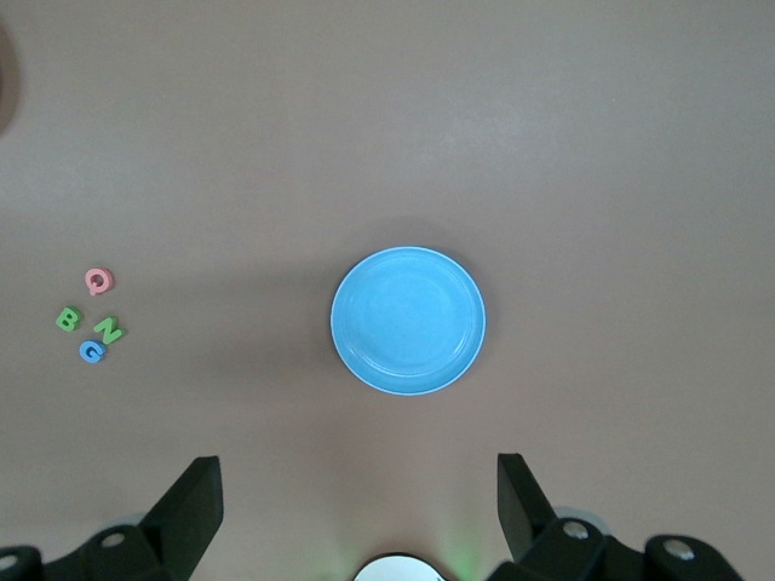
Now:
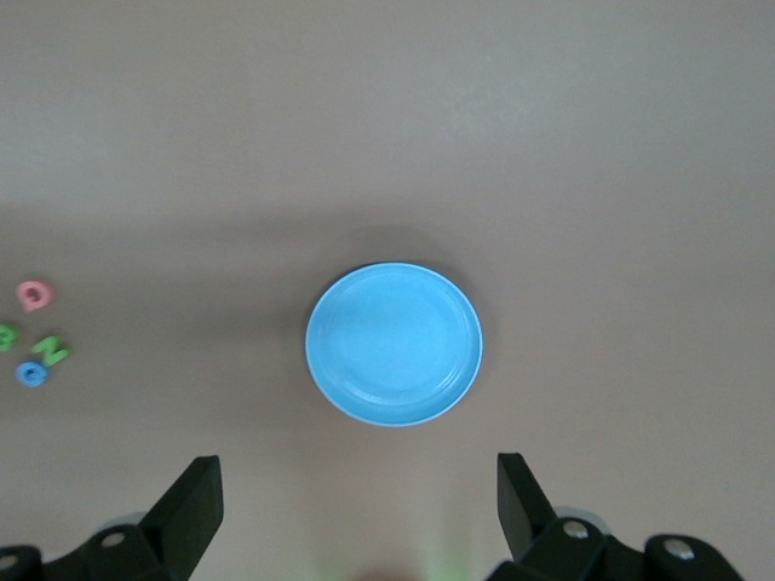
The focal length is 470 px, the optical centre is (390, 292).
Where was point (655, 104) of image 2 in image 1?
[628, 109]
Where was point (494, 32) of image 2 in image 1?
[489, 52]
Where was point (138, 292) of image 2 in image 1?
[186, 277]
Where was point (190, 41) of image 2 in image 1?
[238, 65]
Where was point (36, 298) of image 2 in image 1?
[99, 284]
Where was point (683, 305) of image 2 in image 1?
[663, 284]
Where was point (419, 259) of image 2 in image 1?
[429, 245]
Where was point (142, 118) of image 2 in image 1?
[196, 128]
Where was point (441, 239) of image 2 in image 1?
[447, 227]
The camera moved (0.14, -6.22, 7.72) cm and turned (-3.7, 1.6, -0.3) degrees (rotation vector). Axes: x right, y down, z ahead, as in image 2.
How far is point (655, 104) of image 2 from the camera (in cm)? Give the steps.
Same point in image 1: (628, 109)
Lens distortion: small
Corrected for the turn = (628, 109) rotated by (3.7, -1.6, 0.3) degrees = (619, 77)
Parallax in x = 619 - 655 = -36 px
Pixels from centre = 619 - 390 = 229 px
Depth = (focal length · move right - pixels from centre · move ahead) / parallax = (470 · 0.14 - 229 · 7.72) / (-36) = (65.8 - 1767.88) / (-36) = -1702.08 / (-36) = 47.3 cm
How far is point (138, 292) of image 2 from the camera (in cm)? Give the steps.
Same point in image 1: (186, 277)
Lens distortion: small
Corrected for the turn = (186, 277) rotated by (3.7, -1.6, 0.3) degrees = (169, 245)
Parallax in y = 245 - 292 = -47 px
Pixels from centre = 245 - 292 = -47 px
Depth = (focal length · move down - pixels from centre · move ahead) / parallax = (470 · (-6.22) - (-47) · 7.72) / (-47) = (-2923.4 - (-362.84)) / (-47) = -2560.56 / (-47) = 54.5 cm
